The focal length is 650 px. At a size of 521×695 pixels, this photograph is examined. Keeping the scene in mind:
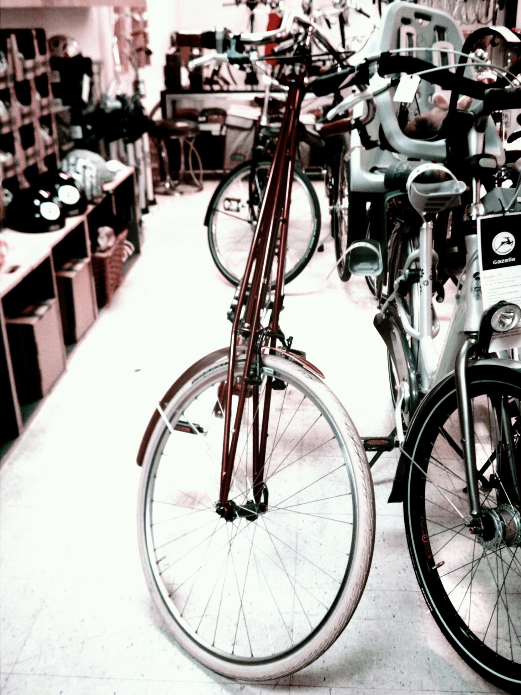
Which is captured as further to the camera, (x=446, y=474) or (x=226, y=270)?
(x=226, y=270)

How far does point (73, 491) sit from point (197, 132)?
13.0ft

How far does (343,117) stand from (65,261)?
6.90 ft

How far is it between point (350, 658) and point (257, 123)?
9.60 ft

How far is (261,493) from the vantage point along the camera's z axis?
62.5 inches

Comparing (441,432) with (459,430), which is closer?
(441,432)

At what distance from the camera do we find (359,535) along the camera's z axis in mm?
1270

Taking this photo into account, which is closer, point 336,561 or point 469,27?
point 336,561

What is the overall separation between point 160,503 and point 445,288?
2.32m

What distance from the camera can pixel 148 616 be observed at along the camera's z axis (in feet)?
5.22

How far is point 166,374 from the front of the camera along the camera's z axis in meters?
2.75

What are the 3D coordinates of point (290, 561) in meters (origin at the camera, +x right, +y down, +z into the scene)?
(0.08, 0.58, 1.77)

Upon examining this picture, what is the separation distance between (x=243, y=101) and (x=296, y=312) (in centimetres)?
353

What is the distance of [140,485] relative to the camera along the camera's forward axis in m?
1.51

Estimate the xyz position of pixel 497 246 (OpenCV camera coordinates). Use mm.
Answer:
(465, -197, 1280)

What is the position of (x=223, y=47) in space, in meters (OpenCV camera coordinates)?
(-0.10, -0.80, 1.75)

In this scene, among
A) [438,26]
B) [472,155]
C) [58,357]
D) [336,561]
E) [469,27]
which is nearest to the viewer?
[472,155]

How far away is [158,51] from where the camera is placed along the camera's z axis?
6.03 meters

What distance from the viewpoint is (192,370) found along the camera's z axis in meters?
1.48

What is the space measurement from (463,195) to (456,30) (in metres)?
0.96

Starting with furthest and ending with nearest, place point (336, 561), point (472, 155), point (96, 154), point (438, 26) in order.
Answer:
point (96, 154)
point (438, 26)
point (336, 561)
point (472, 155)

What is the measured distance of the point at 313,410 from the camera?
2441 mm

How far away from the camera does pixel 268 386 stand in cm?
151
